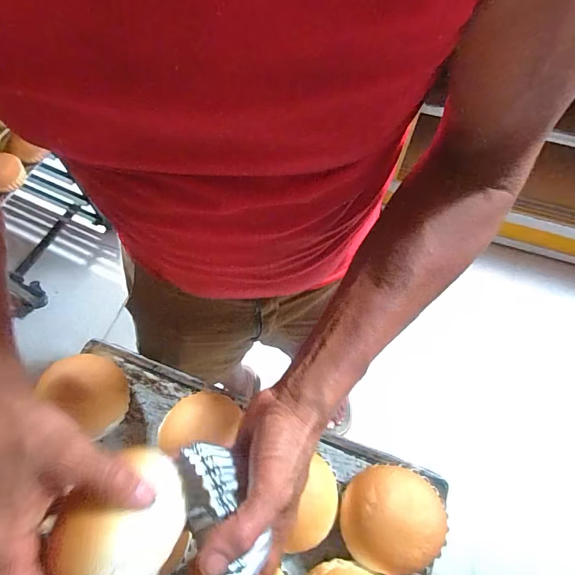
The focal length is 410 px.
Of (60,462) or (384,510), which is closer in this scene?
(60,462)

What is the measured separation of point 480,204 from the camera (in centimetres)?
29.6

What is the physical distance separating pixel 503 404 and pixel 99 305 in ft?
4.962

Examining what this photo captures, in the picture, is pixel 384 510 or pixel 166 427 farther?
pixel 166 427

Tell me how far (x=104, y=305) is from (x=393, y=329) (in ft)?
4.128

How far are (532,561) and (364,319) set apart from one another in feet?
4.181

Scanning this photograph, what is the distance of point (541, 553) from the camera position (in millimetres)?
1131

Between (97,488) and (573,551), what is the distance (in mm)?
1387

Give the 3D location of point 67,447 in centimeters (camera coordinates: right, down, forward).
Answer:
(-12.9, 9.4, 22.4)

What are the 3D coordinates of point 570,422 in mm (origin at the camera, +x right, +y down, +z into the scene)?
(950, 464, 1396)

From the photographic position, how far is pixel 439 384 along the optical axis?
1.720 metres

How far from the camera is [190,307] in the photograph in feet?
1.684

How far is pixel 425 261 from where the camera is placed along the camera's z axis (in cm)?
29.6

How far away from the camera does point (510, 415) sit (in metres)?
1.504

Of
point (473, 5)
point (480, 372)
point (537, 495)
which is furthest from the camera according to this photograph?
point (480, 372)

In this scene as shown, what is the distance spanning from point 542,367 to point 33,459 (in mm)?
1830

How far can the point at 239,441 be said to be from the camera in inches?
12.32

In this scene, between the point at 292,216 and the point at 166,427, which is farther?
the point at 166,427

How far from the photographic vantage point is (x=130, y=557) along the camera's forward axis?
0.223 meters

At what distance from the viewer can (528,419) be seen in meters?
1.460

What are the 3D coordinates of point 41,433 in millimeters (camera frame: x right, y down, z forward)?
(-146, 87, 227)

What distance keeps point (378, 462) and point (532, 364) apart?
1525 mm

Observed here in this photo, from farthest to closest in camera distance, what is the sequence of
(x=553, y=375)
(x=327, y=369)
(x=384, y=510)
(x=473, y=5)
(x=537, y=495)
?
(x=553, y=375), (x=537, y=495), (x=384, y=510), (x=327, y=369), (x=473, y=5)
